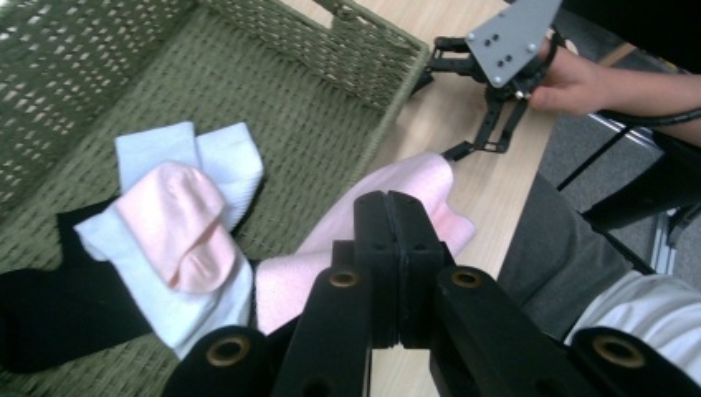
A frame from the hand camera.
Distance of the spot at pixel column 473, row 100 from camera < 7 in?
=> No.
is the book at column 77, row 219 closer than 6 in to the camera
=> Not in this picture.
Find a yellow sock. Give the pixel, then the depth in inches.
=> Not in the image.
